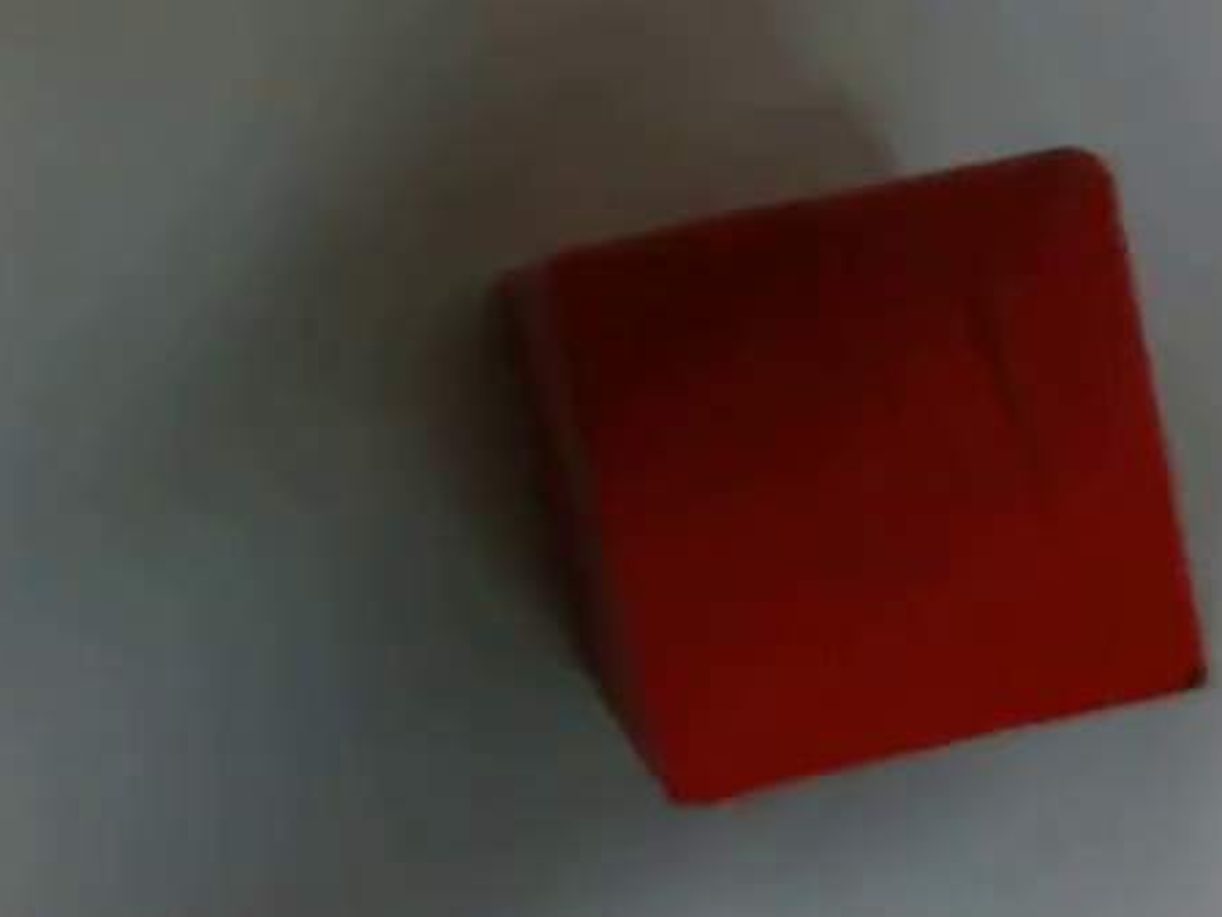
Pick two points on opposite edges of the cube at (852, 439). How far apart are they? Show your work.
True size: about 4.8 cm
Endpoints: (799, 203), (922, 750)
Size in the image = sqrt((922 - 799)^2 + (750 - 203)^2) = 561 px
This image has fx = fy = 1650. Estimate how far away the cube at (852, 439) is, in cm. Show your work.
Distance = focal length * true size / size in the image = 1650 * 4.8 / 561 = 14.1 cm
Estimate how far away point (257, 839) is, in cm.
19.3
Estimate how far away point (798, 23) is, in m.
0.187
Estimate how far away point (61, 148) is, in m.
0.183
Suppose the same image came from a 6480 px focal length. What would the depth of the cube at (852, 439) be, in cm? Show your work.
Distance = focal length * true size / size in the image = 6480 * 4.8 / 561 = 55.4 cm
